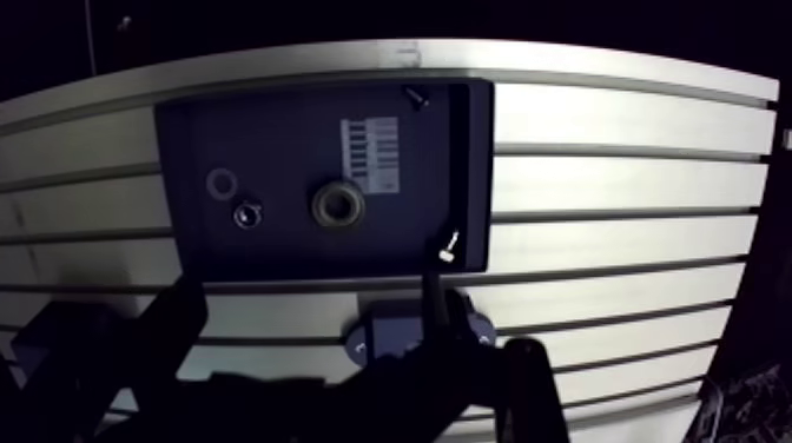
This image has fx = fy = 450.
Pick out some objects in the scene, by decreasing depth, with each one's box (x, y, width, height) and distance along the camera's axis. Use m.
silver metal nut: [233, 201, 29, 29]; 0.295 m
black screw: [403, 86, 26, 25]; 0.269 m

